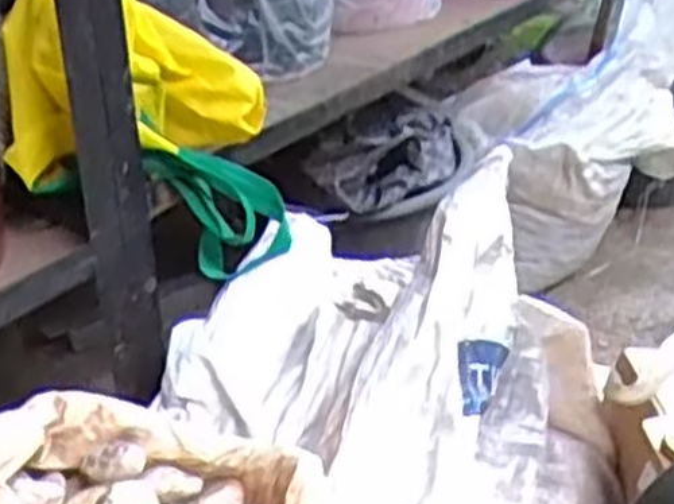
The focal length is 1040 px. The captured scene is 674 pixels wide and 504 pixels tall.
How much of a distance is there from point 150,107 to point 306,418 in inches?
10.14

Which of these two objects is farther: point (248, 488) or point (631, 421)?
point (631, 421)

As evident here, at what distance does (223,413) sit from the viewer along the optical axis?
0.76 metres

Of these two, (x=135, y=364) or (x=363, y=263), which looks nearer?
(x=135, y=364)

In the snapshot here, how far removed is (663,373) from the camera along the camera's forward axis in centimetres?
85.2

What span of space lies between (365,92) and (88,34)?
1.084 feet

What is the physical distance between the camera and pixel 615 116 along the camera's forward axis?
1130 mm

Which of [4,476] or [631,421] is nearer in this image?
[4,476]

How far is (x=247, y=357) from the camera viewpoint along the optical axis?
793 millimetres

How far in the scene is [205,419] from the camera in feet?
2.52

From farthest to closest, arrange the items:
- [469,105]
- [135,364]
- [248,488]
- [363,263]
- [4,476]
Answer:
[469,105] → [363,263] → [135,364] → [248,488] → [4,476]

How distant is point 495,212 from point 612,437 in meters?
0.24

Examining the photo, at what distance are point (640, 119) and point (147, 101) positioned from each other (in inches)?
24.34

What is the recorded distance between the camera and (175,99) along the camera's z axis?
0.80m

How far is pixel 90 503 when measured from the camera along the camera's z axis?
2.218ft

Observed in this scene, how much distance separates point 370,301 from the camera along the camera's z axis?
0.78m

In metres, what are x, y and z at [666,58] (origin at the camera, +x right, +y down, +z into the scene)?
(0.392, -0.230, 1.231)

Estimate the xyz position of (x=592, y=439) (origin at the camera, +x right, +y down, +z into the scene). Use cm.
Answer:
(21.9, 16.1, 89.0)

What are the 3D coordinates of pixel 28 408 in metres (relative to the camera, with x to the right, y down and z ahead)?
(-0.198, 0.101, 0.663)

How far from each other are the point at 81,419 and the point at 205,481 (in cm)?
9.7

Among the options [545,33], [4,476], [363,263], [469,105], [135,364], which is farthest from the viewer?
[545,33]

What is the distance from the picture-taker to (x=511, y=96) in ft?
3.76

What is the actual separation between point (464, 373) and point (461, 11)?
0.50 m
